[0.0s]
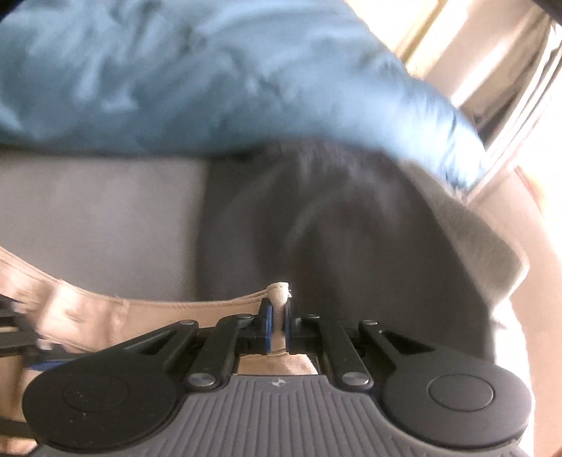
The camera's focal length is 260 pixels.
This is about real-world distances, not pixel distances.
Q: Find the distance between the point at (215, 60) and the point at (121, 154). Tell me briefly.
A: Around 0.136 meters.
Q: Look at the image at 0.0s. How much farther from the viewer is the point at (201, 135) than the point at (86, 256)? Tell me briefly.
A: Around 0.067 meters, I think.
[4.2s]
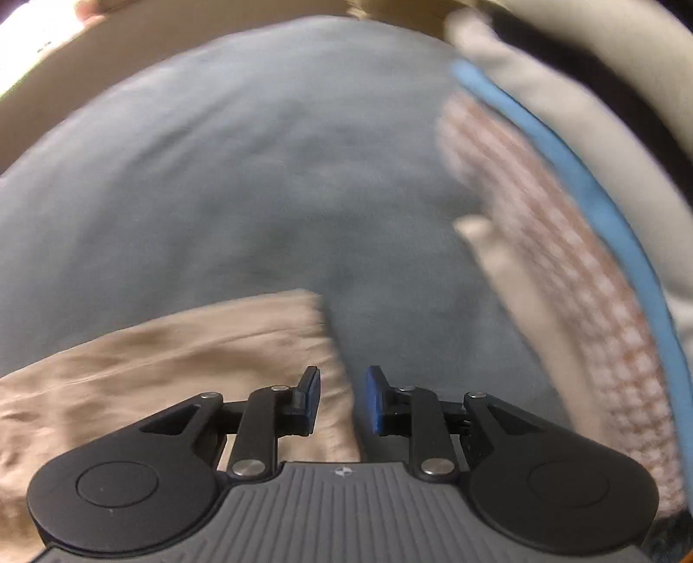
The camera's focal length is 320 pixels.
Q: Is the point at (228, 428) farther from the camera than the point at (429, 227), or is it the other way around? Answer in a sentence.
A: The point at (429, 227) is more distant.
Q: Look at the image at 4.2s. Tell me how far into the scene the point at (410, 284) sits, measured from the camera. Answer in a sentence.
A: It's roughly 0.259 meters from the lens.
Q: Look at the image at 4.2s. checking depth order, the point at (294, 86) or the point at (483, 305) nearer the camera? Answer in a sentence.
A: It's the point at (483, 305).
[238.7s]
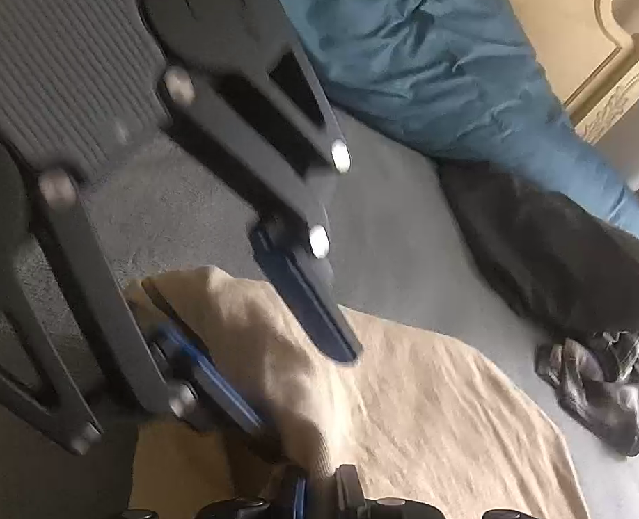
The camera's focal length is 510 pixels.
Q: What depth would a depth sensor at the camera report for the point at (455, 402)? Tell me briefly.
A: Close to 0.247 meters.
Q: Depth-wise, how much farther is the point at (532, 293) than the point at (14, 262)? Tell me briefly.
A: By about 0.406 meters.
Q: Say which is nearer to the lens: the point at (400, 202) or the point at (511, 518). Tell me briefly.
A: The point at (511, 518), by the look of it.
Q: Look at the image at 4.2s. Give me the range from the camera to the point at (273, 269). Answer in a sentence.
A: It's about 0.265 meters away.
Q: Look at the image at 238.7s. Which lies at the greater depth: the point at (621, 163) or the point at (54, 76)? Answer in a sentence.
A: The point at (621, 163) is farther.
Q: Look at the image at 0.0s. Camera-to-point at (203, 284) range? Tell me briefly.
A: Approximately 0.205 meters.
